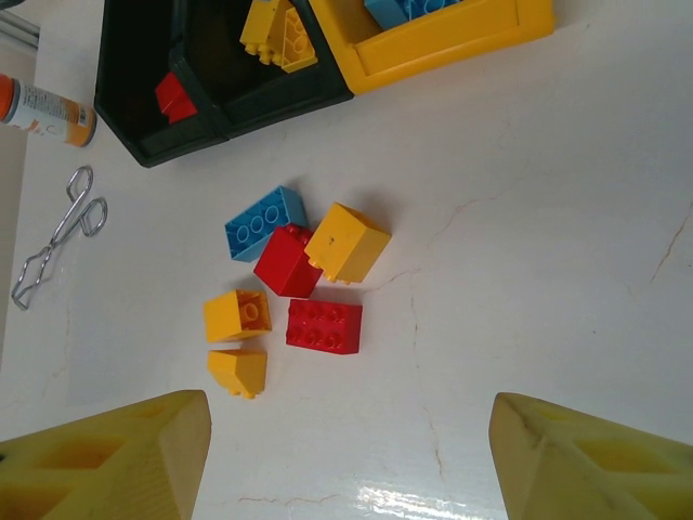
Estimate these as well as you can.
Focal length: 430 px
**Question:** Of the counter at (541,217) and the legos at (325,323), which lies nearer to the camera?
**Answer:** counter

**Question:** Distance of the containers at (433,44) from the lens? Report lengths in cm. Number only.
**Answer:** 23.7

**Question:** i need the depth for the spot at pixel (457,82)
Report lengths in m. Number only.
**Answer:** 0.265

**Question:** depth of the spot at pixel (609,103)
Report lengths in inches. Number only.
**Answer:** 8.5

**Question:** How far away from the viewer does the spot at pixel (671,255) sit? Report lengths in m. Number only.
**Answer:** 0.193

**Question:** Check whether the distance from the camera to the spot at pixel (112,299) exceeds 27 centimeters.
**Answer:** yes

